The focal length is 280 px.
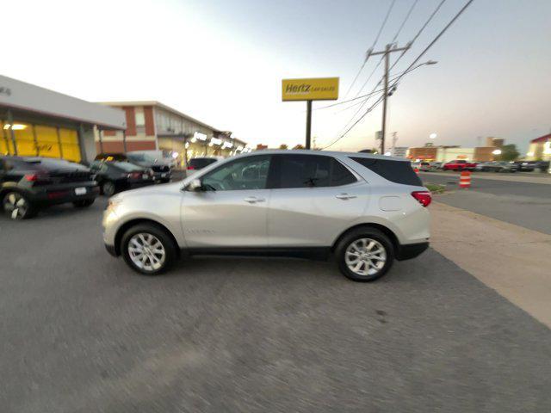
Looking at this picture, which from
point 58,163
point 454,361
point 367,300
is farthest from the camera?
point 58,163

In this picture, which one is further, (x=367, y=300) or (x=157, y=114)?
(x=157, y=114)

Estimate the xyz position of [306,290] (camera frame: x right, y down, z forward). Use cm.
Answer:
(39, 104, 341)

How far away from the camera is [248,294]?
10.8 ft

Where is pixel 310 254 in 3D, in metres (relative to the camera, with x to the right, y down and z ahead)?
(0.45, 0.62, 3.60)

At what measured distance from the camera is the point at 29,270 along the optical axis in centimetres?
398

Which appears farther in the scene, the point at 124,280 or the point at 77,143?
the point at 77,143

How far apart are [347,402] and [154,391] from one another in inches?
52.6

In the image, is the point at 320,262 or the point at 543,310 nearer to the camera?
the point at 543,310

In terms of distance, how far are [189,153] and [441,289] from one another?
4710 cm

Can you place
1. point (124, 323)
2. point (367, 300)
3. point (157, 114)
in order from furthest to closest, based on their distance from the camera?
point (157, 114) > point (367, 300) > point (124, 323)

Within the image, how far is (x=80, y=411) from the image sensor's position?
1.79 metres

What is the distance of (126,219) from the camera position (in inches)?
145

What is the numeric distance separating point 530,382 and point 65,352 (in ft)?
11.9

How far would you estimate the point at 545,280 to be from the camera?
3740 mm

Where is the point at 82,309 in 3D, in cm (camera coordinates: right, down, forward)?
(-206, 110, 295)

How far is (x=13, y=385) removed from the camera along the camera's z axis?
1.97m

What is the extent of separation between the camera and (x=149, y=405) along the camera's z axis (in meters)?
1.83

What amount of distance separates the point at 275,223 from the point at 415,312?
1.85 meters

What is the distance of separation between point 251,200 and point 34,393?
253 centimetres

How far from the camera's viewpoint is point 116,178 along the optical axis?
10984 mm

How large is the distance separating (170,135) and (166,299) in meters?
35.4

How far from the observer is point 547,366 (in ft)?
7.14
